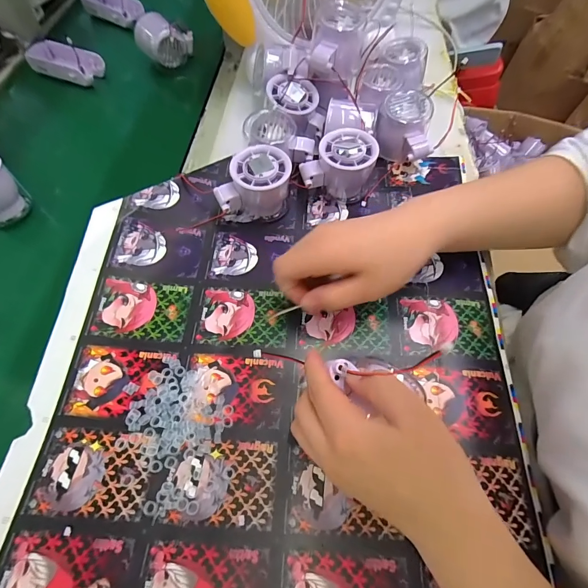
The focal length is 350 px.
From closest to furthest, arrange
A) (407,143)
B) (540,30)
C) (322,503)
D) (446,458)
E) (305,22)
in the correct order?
(446,458)
(322,503)
(407,143)
(305,22)
(540,30)

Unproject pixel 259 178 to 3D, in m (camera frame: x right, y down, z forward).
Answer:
(-0.033, -0.110, 0.334)

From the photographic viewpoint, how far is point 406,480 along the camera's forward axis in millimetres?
195

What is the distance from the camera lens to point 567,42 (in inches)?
48.07

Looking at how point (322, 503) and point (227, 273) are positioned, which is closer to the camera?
point (322, 503)

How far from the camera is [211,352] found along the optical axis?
30.7 cm

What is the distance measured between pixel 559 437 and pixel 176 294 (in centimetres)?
31.6

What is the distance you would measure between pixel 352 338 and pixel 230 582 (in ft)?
0.636

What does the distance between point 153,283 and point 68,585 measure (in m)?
0.226

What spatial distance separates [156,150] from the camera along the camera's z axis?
2.180 ft

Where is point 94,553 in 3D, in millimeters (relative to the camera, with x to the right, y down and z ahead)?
(-134, 174, 235)

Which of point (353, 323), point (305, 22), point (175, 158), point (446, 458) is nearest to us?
point (446, 458)

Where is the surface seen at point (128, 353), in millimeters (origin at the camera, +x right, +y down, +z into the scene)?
(-144, 52, 305)

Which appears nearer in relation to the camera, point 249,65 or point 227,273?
point 227,273

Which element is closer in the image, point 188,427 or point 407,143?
point 188,427

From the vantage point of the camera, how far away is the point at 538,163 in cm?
31.3

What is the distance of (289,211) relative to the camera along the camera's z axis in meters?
0.382

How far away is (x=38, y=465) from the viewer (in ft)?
0.857

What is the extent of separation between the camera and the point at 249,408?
0.934 ft

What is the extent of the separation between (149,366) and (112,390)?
0.110ft

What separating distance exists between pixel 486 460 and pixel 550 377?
0.078 m

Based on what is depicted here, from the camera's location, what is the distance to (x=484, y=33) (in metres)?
0.918

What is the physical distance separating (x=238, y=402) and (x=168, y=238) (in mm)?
181
